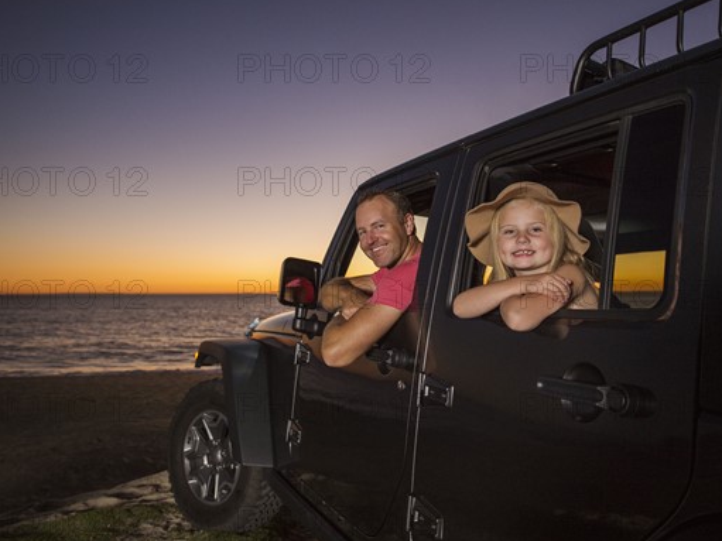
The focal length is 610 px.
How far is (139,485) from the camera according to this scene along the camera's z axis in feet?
16.7

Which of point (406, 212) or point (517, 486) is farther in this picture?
point (406, 212)

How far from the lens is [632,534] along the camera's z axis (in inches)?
49.2

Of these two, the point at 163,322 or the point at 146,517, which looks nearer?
the point at 146,517

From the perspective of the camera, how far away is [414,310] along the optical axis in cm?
219

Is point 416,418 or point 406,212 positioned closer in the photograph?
point 416,418

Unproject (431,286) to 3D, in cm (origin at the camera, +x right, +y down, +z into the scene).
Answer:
(25, 5, 213)

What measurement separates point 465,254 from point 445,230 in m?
0.13

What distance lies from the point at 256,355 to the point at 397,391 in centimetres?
162

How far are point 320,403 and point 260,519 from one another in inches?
49.4

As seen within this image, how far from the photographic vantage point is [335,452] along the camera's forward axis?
266 centimetres

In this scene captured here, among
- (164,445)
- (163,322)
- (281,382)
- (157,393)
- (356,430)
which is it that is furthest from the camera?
(163,322)

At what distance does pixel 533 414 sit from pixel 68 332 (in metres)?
39.5

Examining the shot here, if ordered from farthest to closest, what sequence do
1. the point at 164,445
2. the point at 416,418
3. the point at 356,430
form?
the point at 164,445 → the point at 356,430 → the point at 416,418

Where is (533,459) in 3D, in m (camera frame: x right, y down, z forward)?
(0.43, 0.47, 1.51)

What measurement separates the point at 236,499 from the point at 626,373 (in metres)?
2.88

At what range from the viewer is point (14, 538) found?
12.2 ft

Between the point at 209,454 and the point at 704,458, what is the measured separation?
329cm

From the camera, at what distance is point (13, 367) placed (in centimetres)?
2066

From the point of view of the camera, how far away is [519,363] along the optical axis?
1.59m

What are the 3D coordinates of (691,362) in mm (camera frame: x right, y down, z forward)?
(653, 181, 1188)

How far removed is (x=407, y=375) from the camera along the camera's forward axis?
210cm

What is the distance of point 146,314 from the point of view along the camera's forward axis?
2545 inches
